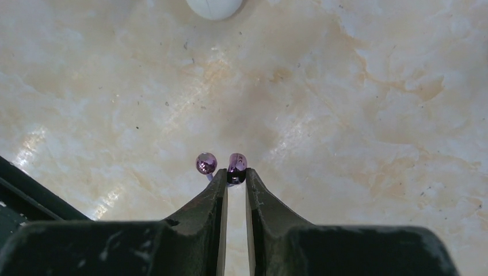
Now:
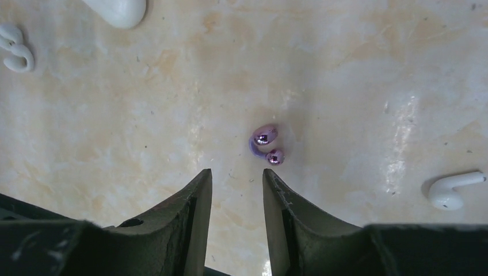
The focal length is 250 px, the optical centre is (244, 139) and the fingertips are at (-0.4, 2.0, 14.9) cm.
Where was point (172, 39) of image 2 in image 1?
[235, 59]
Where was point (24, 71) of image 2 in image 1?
out of view
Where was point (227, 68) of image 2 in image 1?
[265, 121]
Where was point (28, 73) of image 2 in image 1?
out of view
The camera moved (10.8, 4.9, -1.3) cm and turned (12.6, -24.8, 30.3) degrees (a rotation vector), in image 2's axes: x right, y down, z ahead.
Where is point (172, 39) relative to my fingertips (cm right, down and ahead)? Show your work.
In image 1: (235, 59)
Lens distortion: small
Corrected for the turn = (235, 59) rotated by (-12.6, 24.8, -30.3) degrees = (315, 99)
Disparity in x = 315 − 172 = 143 px
Pixels from centre = 315 − 244 = 71 px
Depth = (focal length × move right − pixels from centre × move ahead) ÷ disparity = (250 × 10.8 − 71 × (-1.3)) ÷ 143 = (2700 − (-92.3)) ÷ 143 = 2792.3 ÷ 143 = 19.5 cm
Right of the camera = (x − centre x) × depth ÷ focal length = (172 − 244) × 19.5 ÷ 250 = -5.6 cm
Down from the camera = (y − centre y) × depth ÷ focal length = (39 − 139) × 19.5 ÷ 250 = -7.8 cm
From the fingertips = (right, down, depth) − fingertips = (-5.6, -7.8, 19.5) − (-0.4, 2.0, 14.9) = (-5.2, -9.8, 4.6) cm
Would closing now pinch that exact spot? no
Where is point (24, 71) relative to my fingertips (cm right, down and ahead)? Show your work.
In image 1: out of view, so can't triangulate
Estimated depth ≈ 24.7 cm
Right of the camera ≈ -22.1 cm
Down from the camera ≈ -6.8 cm
From the fingertips = (right, down, depth) − fingertips = (-22.1, -6.8, 24.7) − (-0.4, 2.0, 14.9) = (-21.7, -8.8, 9.8) cm
Would closing now pinch that exact spot? no
